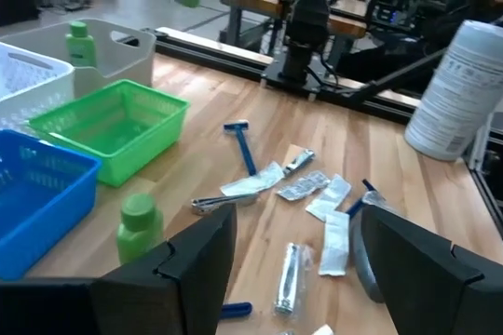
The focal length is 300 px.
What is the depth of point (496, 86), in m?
0.463
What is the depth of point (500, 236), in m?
0.412
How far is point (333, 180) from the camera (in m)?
0.427
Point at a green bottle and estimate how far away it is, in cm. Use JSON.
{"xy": [142, 226], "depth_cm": 20.8}
